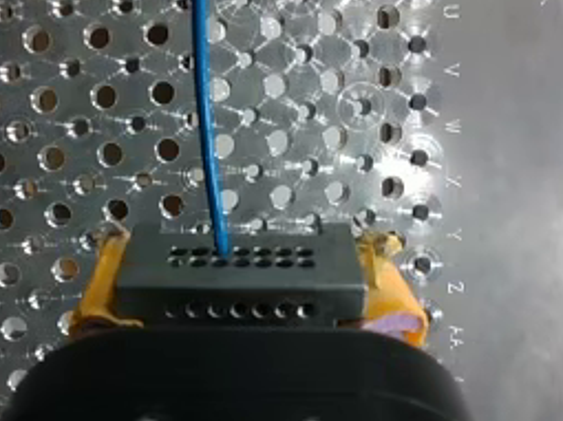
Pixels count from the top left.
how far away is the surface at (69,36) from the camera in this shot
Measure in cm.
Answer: 23.4 centimeters
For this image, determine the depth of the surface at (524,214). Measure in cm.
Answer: 26.5 centimeters
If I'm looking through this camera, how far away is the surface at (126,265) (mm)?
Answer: 114 millimeters
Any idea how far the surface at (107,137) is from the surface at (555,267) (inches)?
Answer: 7.1 inches
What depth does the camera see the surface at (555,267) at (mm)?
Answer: 269 millimeters
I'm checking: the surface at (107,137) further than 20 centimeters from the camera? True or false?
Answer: true
